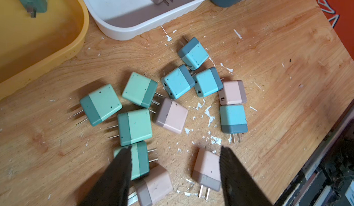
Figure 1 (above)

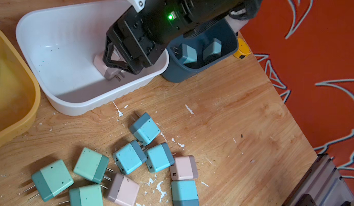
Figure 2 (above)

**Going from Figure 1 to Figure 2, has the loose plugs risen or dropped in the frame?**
Dropped.

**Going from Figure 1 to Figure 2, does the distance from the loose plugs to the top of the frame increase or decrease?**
Increase.

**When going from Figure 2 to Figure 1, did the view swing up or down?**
Down.

